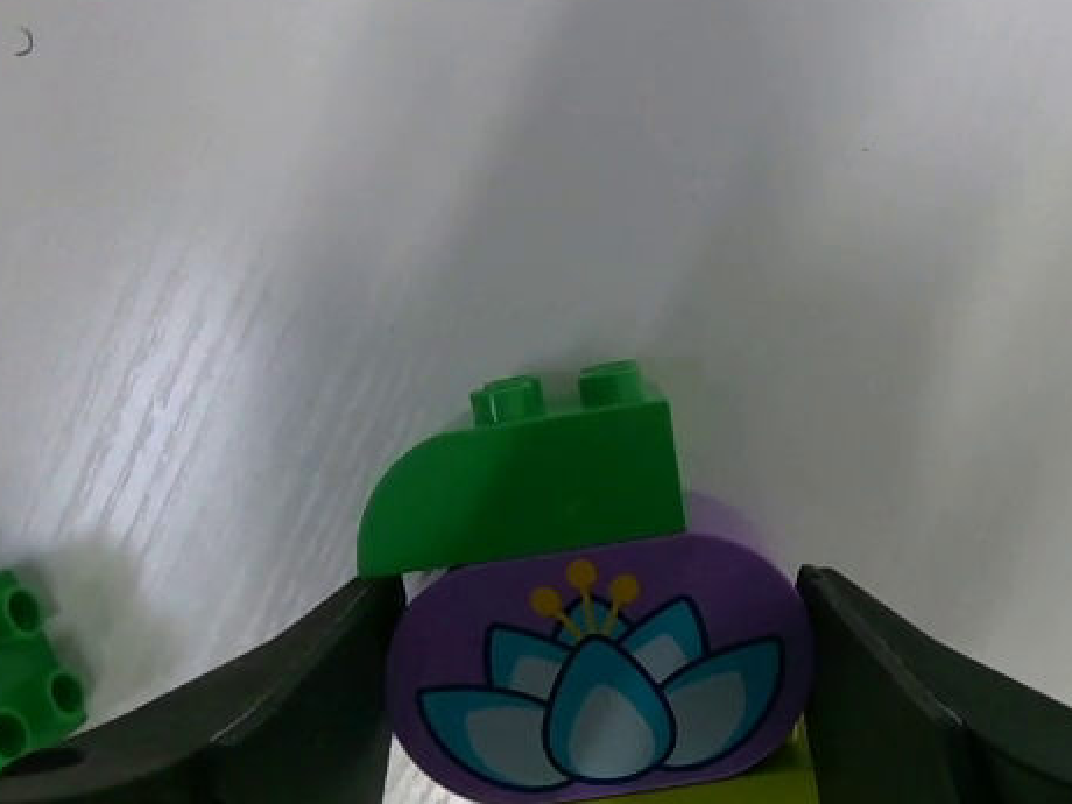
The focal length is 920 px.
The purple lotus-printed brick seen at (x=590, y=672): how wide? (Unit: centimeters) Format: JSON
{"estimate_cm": 3.6}
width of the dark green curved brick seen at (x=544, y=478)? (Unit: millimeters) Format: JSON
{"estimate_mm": 25}
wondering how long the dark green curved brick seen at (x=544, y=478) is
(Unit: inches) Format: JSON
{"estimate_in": 1.6}
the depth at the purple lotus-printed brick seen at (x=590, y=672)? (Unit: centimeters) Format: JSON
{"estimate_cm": 13.0}
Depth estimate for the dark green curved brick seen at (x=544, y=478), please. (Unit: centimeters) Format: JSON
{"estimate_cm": 12.5}
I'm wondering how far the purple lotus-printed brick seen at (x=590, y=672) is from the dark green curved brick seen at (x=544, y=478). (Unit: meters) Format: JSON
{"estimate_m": 0.028}
